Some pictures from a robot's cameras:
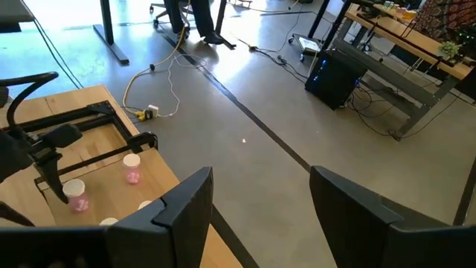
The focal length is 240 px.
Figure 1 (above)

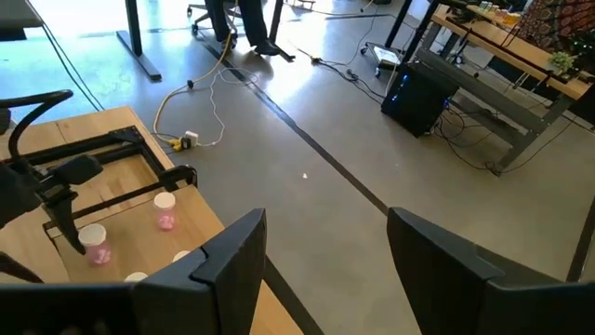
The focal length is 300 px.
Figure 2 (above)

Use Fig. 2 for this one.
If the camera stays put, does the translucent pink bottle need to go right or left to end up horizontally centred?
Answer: right
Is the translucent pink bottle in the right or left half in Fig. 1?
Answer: left
